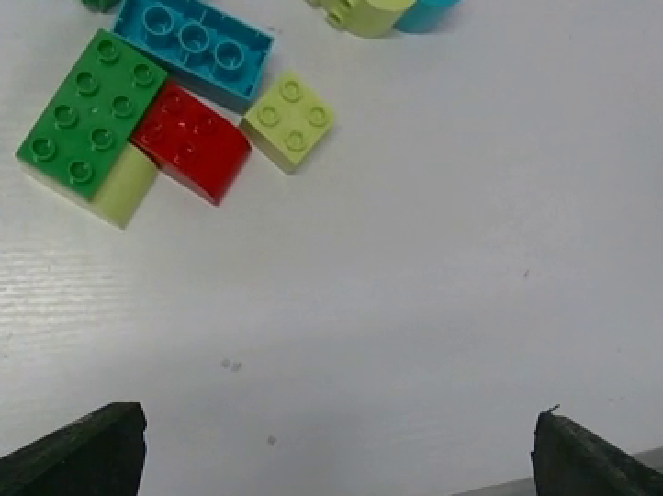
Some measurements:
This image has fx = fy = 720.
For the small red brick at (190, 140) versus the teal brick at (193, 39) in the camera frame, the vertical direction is down.
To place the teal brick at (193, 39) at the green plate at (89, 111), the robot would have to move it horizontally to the left in the image.
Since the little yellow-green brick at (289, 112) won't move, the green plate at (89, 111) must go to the right in the image to meet it.
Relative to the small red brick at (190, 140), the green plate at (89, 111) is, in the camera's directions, 3.5 centimetres to the left, 0.6 centimetres up and 2.3 centimetres back.
